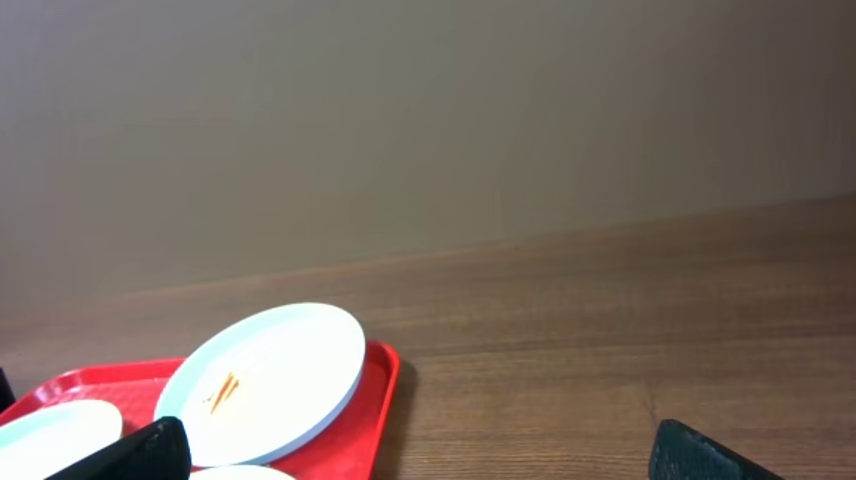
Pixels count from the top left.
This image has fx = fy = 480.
[INFO] end effector lateral offset to the plate near (257, 391) (inches): left by 5.7
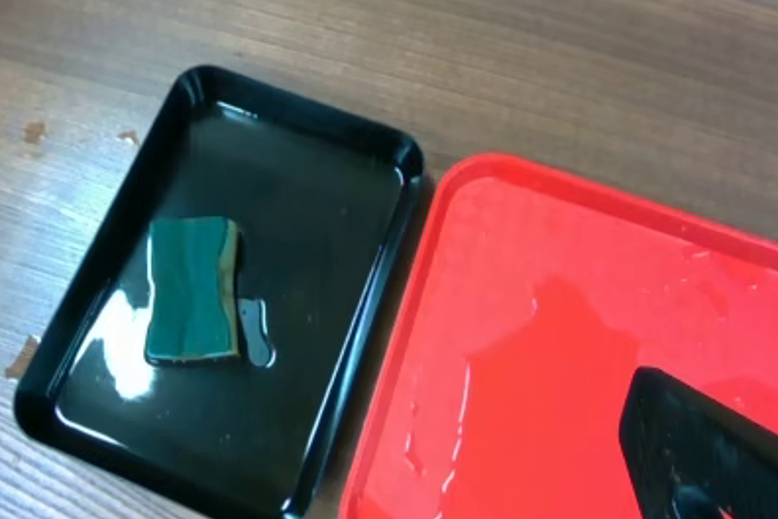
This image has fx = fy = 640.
[INFO] end effector lateral offset to the sponge near (193, 244) (inches): left by 2.9
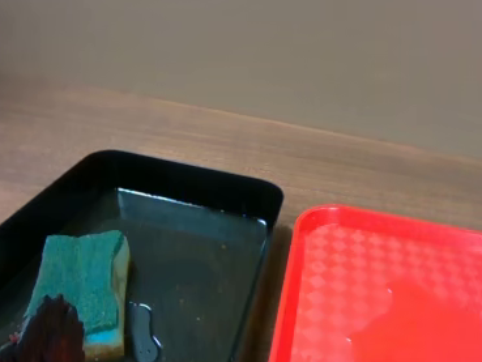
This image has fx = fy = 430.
[INFO] end effector lateral offset to the sponge near (84, 271) (inches): left by 5.5
